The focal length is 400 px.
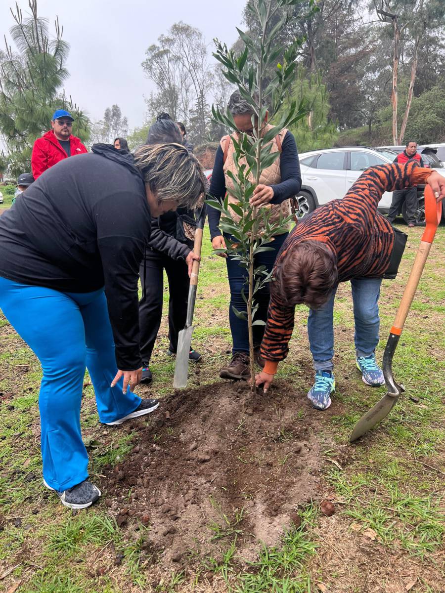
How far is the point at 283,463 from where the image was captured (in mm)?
2127

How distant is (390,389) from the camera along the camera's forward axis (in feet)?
7.10

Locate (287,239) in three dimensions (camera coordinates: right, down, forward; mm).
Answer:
(369, -324, 2277)

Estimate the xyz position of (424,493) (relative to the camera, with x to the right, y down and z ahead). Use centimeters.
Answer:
(98, 95, 194)

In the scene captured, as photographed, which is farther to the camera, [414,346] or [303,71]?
[303,71]

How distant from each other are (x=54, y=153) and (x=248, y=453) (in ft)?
14.6

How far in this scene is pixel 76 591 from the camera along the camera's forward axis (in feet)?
5.32

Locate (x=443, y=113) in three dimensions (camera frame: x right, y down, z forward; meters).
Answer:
(13.29, -11.00, 24.11)

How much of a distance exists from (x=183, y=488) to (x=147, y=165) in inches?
62.2

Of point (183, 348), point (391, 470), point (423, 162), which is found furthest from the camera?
point (423, 162)

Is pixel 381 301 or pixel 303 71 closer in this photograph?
pixel 381 301

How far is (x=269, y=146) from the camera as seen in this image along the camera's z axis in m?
2.06

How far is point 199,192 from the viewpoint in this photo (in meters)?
1.90

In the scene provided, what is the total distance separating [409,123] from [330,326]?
2750cm

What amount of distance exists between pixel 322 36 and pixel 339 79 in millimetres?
3357

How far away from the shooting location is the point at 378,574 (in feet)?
5.24

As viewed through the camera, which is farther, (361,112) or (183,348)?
(361,112)

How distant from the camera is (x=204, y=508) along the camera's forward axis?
1.91 m

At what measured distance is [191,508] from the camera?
1.91 meters

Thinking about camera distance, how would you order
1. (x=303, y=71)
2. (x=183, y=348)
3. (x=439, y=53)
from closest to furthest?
1. (x=183, y=348)
2. (x=303, y=71)
3. (x=439, y=53)

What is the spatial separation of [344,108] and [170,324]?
3304 centimetres

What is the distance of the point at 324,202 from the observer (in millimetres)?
9250

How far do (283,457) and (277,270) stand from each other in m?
1.02
